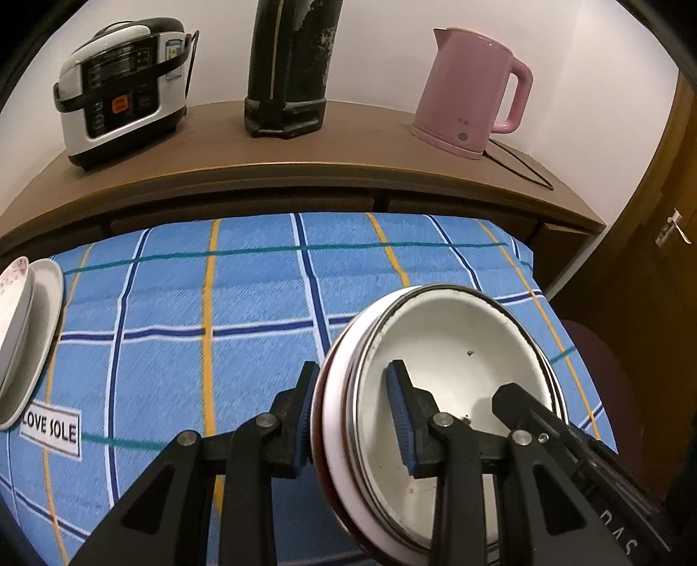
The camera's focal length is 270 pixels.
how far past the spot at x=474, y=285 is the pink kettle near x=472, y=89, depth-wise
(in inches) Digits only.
1.8
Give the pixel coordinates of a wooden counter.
x=304, y=147
